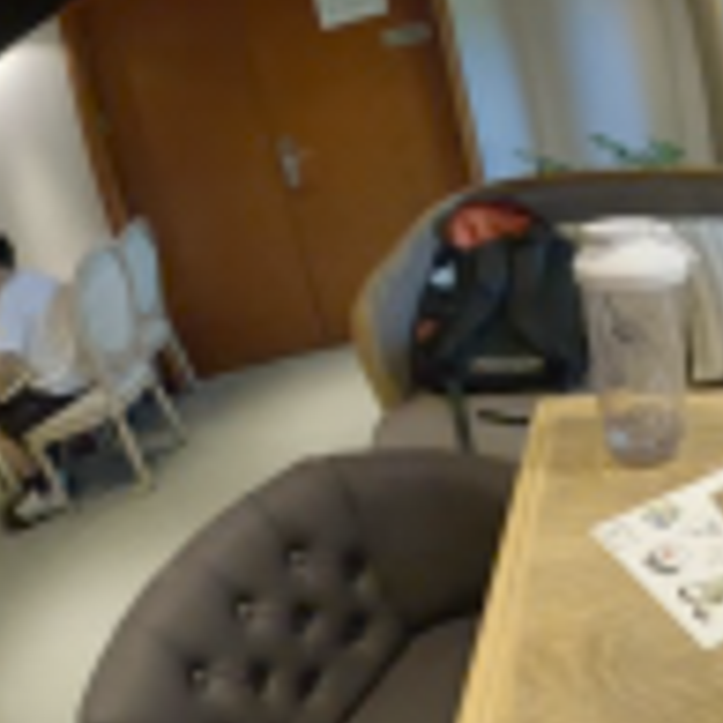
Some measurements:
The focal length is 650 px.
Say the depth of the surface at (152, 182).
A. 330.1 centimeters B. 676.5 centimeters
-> A
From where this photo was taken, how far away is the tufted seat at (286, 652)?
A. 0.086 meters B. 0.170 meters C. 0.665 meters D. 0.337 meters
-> C
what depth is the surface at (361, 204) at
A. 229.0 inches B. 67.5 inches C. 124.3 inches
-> C
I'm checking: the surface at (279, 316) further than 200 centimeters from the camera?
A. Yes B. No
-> A
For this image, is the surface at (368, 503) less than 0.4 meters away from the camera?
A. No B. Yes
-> A
